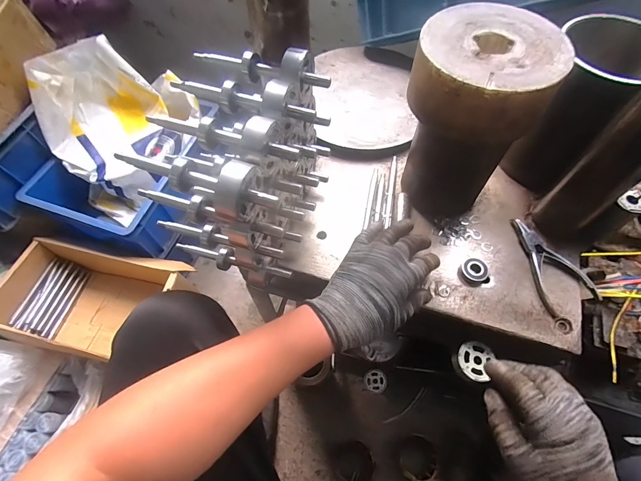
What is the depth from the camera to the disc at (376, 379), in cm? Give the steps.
Edges: (375, 368), (375, 393)
Physical size across the line of sight ≈ 5.8 cm
Size in pixels = 393 - 368 = 25 px
Focal length ≈ 350 px
Distance from the camera = focal length × physical size / size in pixels = 350 × 5.8 / 25 = 81.2 cm
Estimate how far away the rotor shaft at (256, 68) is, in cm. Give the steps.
Edges: (194, 53), (330, 85)
Physical size across the line of sight ≈ 15.2 cm
Size in pixels = √((330 - 194)² + (85 - 53)²) = 140 px
Distance from the camera = focal length × physical size / size in pixels = 350 × 15.2 / 140 = 38.0 cm
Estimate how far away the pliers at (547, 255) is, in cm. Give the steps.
Edges: (511, 219), (556, 316)
Physical size across the line of sight ≈ 14.1 cm
Size in pixels = √((556 - 511)² + (316 - 219)²) = 107 px
Distance from the camera = focal length × physical size / size in pixels = 350 × 14.1 / 107 = 46.1 cm
